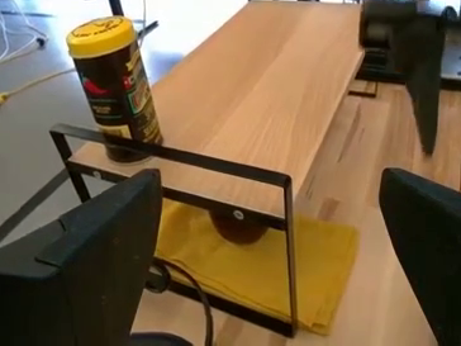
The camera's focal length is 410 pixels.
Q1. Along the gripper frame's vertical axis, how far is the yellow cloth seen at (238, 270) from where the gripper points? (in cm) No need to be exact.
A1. down: 22 cm

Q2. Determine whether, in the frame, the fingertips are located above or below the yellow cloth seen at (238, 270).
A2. above

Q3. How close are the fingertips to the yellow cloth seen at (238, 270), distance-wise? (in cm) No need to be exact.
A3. 32 cm

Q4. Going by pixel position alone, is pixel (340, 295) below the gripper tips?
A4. yes

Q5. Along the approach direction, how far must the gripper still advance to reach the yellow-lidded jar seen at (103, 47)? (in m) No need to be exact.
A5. 0.18 m

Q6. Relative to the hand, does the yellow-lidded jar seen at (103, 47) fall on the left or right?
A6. left

